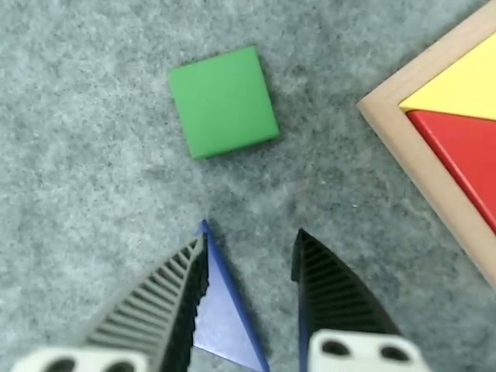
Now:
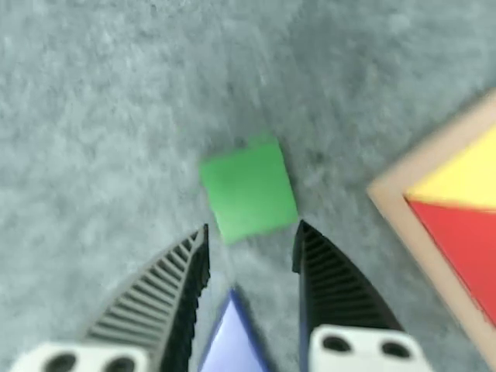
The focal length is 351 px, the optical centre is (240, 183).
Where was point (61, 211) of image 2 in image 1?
[18, 135]
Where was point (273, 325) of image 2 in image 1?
[254, 266]
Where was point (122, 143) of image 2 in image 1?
[87, 60]
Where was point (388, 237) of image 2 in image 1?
[382, 159]
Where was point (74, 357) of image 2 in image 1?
on the gripper
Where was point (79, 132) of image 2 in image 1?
[42, 50]
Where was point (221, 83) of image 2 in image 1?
out of view
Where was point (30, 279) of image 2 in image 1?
out of view
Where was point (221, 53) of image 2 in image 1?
out of view
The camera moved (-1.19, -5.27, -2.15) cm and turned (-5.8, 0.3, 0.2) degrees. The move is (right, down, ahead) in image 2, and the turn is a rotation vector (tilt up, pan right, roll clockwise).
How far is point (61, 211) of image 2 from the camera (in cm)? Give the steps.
Match in image 1: (18, 135)
Lens distortion: small
Corrected for the turn = (18, 135) rotated by (5.8, -0.3, -0.2) degrees = (11, 99)
Parallax in y = 99 - 211 = -112 px
Pixels from centre = 99 - 183 = -84 px
Depth = (focal length * move down - pixels from centre * move ahead) / parallax = (351 * (-5.27) - (-84) * (-2.15)) / (-112) = (-1849.77 - 180.6) / (-112) = -2030.37 / (-112) = 18.1 cm
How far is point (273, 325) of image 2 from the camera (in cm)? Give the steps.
Match in image 1: (254, 266)
Lens distortion: small
Corrected for the turn = (254, 266) rotated by (5.8, -0.3, -0.2) degrees = (252, 229)
Parallax in y = 229 - 325 = -96 px
Pixels from centre = 229 - 183 = 46 px
Depth = (focal length * move down - pixels from centre * move ahead) / parallax = (351 * (-5.27) - 46 * (-2.15)) / (-96) = (-1849.77 - (-98.9)) / (-96) = -1750.87 / (-96) = 18.2 cm
